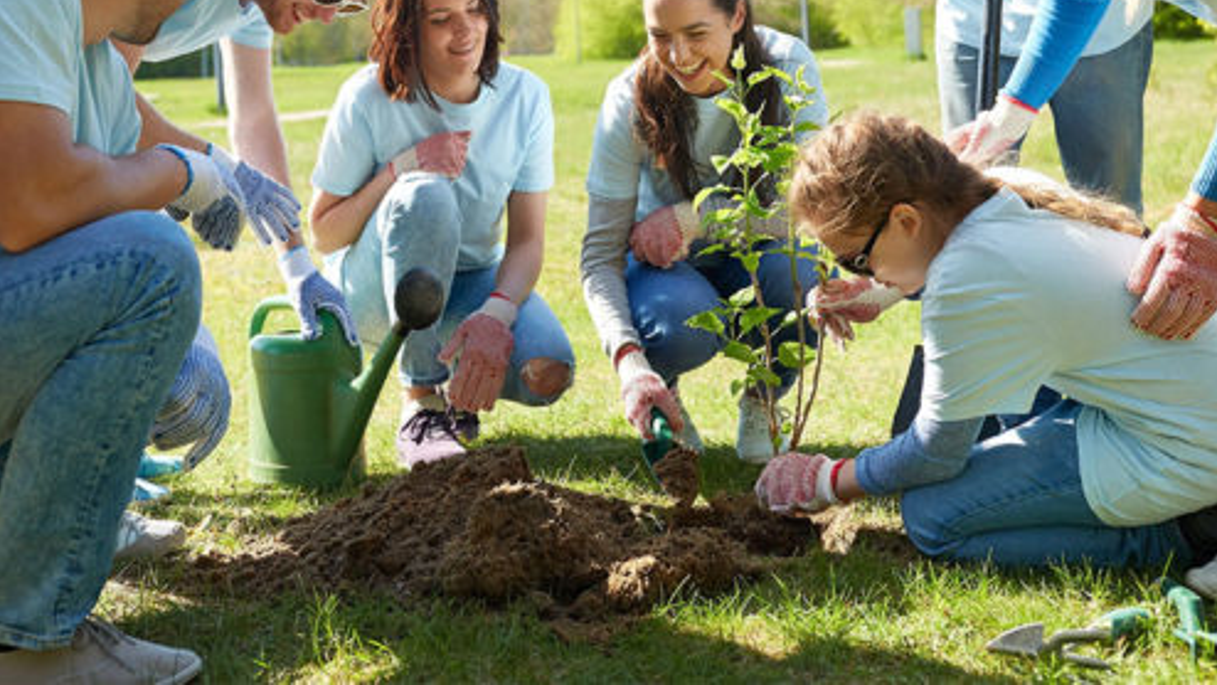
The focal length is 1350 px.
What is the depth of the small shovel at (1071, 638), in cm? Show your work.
Opposite edges: (985, 647), (1152, 620)
Real span ≈ 29.5 cm
Span in pixels = √((1152 - 985)² + (647 - 620)²) = 169 px
Distance from the camera = focal length × real span / span in pixels = 1350 × 29.5 / 169 = 235.7 cm
